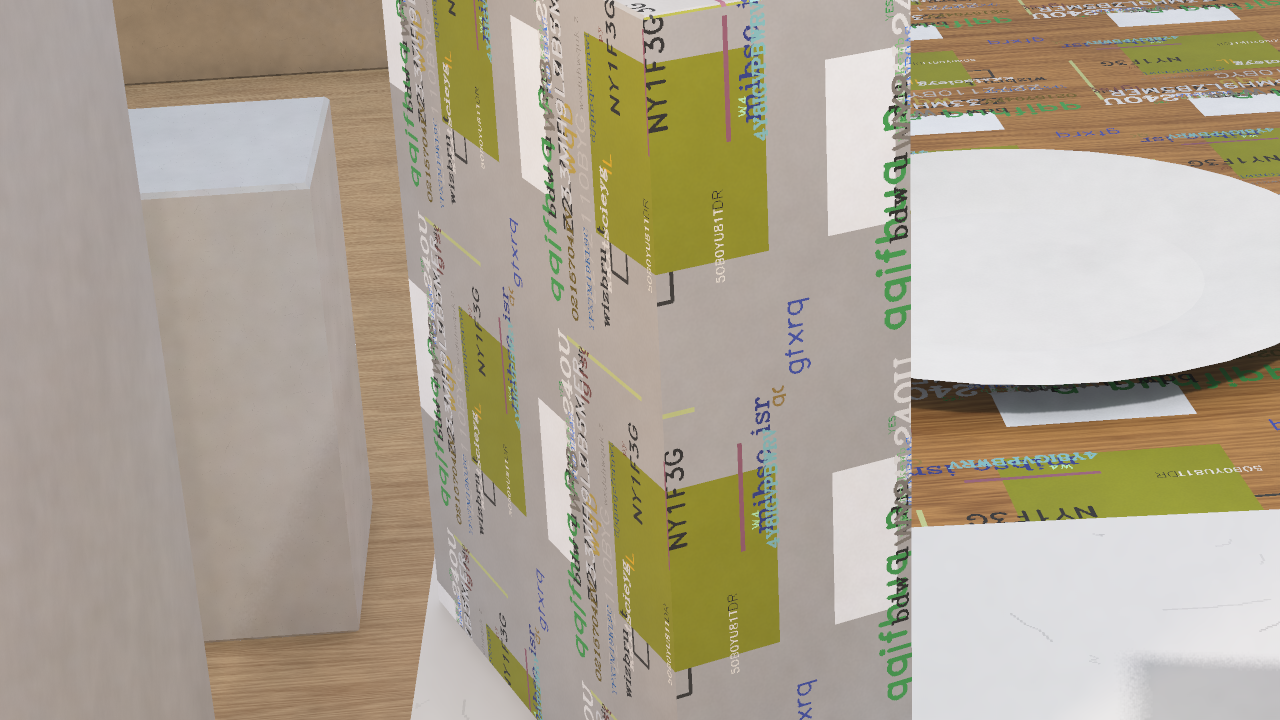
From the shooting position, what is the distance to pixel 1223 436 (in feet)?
2.64

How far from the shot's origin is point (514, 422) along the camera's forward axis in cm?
61.6

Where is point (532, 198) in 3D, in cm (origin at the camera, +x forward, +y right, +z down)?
(56.7, -2.6, -4.0)

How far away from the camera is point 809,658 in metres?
0.56

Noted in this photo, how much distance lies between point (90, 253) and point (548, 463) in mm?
911

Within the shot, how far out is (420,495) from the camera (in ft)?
7.13

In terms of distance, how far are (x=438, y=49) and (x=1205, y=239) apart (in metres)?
0.46

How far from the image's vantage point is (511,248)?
58.9cm

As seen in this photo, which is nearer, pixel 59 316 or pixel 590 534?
pixel 590 534

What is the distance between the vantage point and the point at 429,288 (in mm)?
660

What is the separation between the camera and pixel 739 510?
53.8 cm

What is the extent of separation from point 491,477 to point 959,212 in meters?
0.42

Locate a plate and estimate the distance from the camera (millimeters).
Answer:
(1085, 267), 948 millimeters

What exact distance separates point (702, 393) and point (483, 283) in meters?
0.11

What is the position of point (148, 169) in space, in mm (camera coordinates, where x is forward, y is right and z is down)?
(1834, -392, -152)

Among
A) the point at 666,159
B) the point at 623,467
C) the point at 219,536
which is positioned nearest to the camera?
the point at 666,159

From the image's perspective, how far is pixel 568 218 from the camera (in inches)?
21.55

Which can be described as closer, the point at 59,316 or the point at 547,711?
the point at 547,711
